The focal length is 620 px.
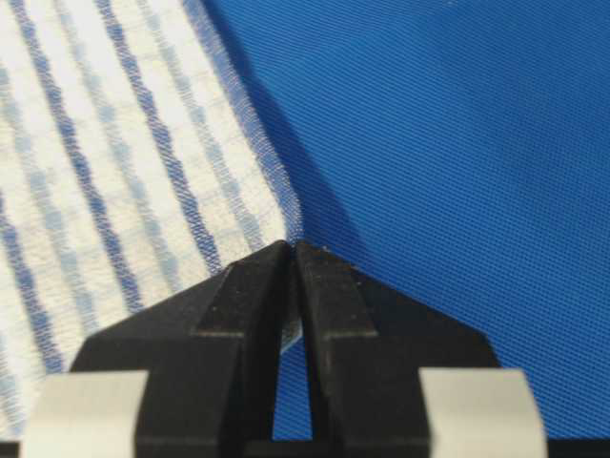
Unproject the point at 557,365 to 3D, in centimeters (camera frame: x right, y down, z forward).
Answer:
(7.5, 3.8, 18.2)

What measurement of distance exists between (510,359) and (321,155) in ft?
0.276

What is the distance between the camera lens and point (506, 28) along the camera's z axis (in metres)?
0.218

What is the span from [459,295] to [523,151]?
2.13 inches

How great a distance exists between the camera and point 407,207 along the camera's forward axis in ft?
0.632

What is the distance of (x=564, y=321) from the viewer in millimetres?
186

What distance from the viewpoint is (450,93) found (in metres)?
0.208

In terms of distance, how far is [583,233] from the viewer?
19.5 cm

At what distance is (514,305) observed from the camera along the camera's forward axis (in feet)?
0.610

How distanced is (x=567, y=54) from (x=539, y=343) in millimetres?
102

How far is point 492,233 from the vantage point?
0.192 m

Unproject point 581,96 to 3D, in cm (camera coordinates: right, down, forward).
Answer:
(9.5, -4.8, 21.0)

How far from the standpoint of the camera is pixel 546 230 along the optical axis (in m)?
0.194

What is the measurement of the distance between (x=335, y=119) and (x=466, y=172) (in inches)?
1.77

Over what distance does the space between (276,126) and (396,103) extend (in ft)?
0.133

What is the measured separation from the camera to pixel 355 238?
189 mm

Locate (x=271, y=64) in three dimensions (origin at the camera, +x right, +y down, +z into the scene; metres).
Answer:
(-0.010, -0.057, 0.204)

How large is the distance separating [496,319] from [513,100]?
2.97 inches
